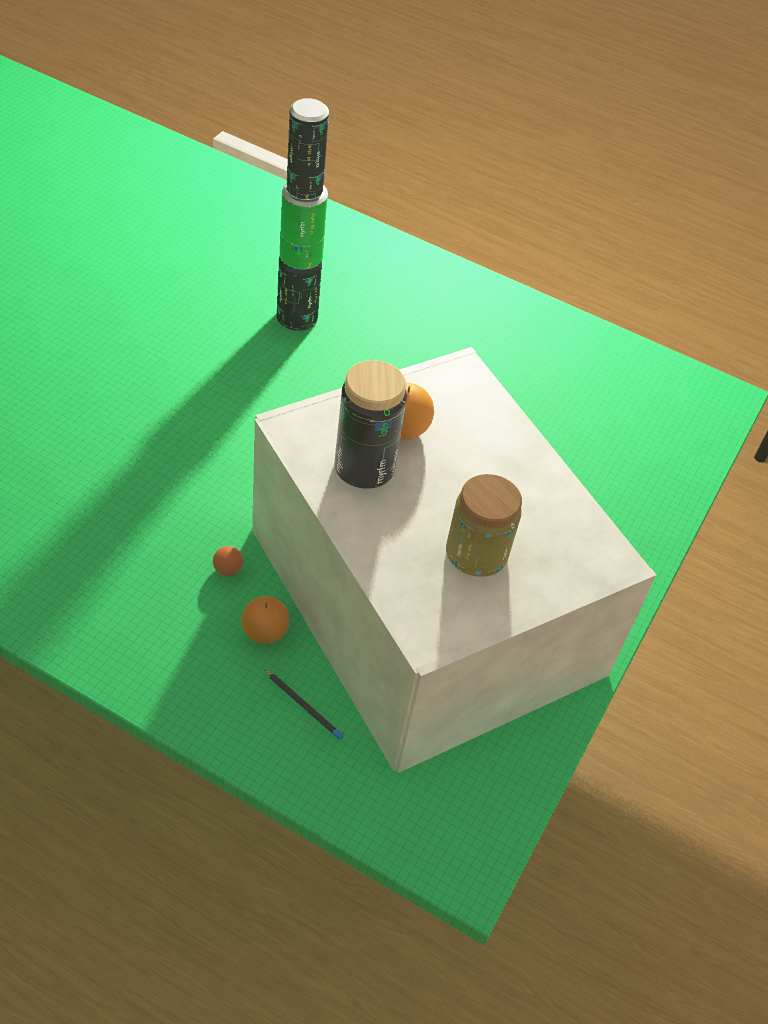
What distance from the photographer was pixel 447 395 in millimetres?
1504

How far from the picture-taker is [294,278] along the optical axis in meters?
1.79

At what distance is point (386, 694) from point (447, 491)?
0.25 metres

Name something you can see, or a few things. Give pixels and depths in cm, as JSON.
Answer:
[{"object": "jar", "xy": [484, 525], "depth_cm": 125.6}]

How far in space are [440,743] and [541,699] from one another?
0.15 metres

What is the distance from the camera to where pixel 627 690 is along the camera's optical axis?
2.43 meters

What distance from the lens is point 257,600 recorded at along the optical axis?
1.48m

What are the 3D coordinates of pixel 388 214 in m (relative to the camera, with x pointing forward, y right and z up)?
(3.349, 0.013, 0.840)

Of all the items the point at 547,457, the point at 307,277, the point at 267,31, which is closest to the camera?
the point at 547,457

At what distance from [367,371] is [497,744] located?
19.13 inches

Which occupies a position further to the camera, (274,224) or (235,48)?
(235,48)

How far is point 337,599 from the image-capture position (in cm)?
138.8

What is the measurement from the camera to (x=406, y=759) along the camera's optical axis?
139.0 centimetres

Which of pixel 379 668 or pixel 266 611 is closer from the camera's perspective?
pixel 379 668

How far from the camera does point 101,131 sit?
215.6 centimetres

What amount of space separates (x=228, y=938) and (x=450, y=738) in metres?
0.85

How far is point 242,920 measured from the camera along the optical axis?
205.4 cm

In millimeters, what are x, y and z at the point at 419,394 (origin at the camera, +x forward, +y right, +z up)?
(1411, 42, 140)
